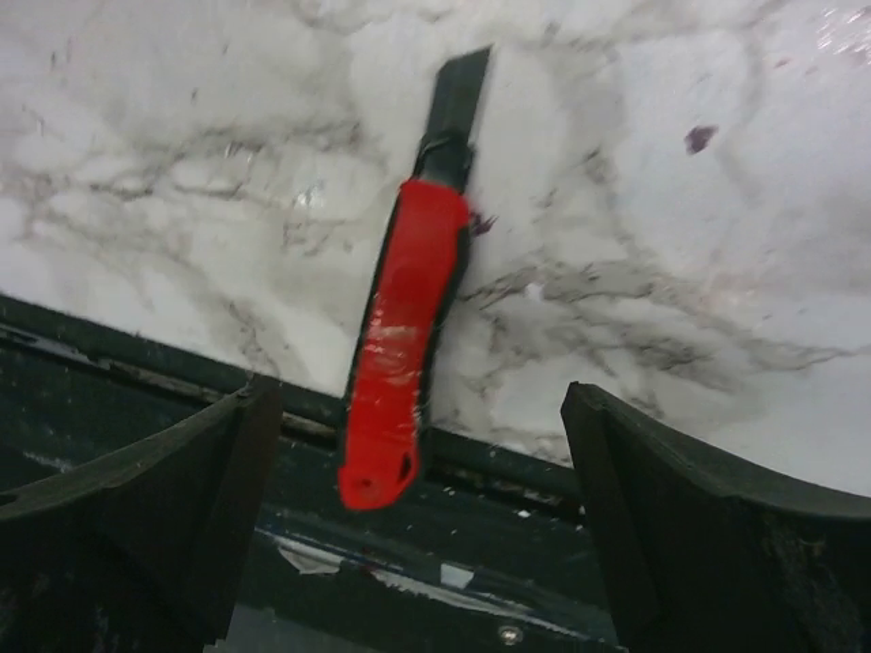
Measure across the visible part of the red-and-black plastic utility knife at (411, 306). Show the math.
Real span ≈ 18.2 cm
Edges: (367, 508), (466, 54)
Span in pixels = √((466 - 367)² + (508 - 54)²) = 465 px
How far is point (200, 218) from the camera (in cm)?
22.3
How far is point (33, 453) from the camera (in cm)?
29.5
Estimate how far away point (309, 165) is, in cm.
20.5
